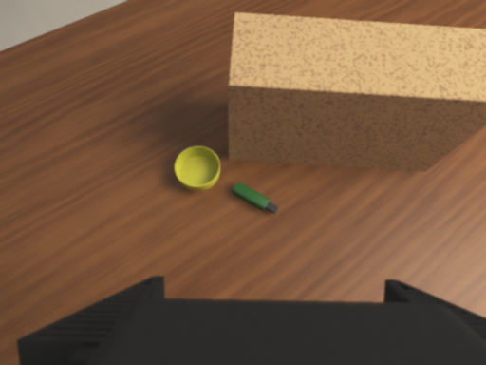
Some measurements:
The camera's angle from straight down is 24 deg.
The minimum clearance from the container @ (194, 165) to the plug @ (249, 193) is 0.8 inches.
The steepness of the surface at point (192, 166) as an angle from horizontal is 0 deg.
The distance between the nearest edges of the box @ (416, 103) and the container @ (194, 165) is 0.5 inches.
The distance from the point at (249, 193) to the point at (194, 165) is 2.8 inches.
